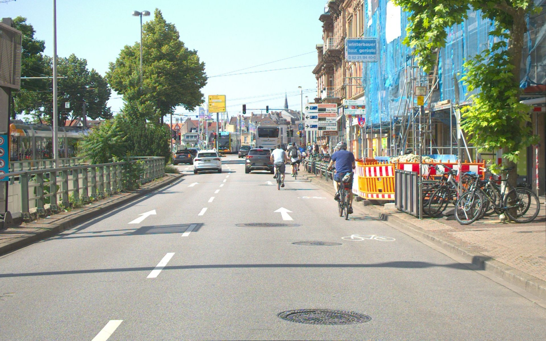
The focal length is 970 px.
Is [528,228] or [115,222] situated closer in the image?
[528,228]

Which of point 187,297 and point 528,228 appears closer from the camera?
point 187,297

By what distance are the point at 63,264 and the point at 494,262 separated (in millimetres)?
5950

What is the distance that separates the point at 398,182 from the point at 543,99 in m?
4.86

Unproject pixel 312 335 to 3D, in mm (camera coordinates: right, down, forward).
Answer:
(340, 1389, 8086)

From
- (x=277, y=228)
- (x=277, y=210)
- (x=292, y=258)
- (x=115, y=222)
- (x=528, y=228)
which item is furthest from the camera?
(x=277, y=210)

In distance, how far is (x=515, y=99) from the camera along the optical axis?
18.9 meters

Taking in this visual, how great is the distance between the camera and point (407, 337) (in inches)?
319

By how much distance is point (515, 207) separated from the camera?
1873 centimetres

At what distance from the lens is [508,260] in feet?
42.2

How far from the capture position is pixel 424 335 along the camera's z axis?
26.8 ft

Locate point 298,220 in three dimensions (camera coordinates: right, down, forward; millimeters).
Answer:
(603, 1159, 21401)

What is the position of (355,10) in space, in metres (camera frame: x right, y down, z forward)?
(6.64, -12.24, 76.66)

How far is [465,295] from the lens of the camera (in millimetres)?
10664

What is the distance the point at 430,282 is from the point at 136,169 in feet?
86.5

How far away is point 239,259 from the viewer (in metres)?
13.7

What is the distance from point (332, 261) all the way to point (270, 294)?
3171mm

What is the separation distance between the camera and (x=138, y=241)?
1706cm

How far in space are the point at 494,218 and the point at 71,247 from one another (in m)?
8.72

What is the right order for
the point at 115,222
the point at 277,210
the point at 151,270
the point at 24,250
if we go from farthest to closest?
1. the point at 277,210
2. the point at 115,222
3. the point at 24,250
4. the point at 151,270

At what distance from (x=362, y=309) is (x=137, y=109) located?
58011 millimetres

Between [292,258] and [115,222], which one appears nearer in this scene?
[292,258]

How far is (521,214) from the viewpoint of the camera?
18919mm
